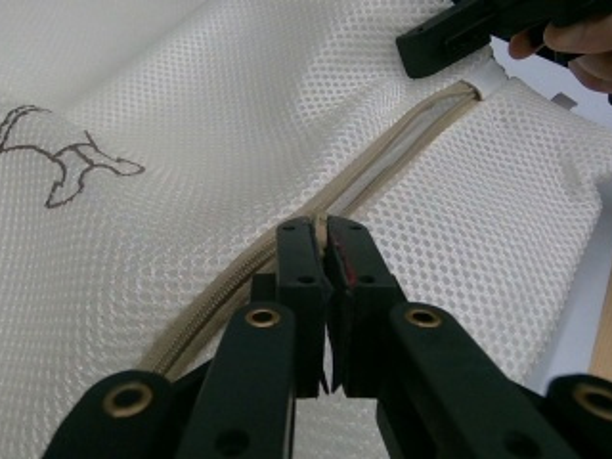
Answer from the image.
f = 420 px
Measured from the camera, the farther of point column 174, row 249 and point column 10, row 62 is point column 10, row 62.
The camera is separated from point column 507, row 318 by sixteen centimetres.
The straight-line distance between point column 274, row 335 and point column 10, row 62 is thirty centimetres.
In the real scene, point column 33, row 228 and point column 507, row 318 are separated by twenty centimetres, point to point.
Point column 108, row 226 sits seventeen centimetres from the camera.
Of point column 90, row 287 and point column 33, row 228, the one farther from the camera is point column 33, row 228.
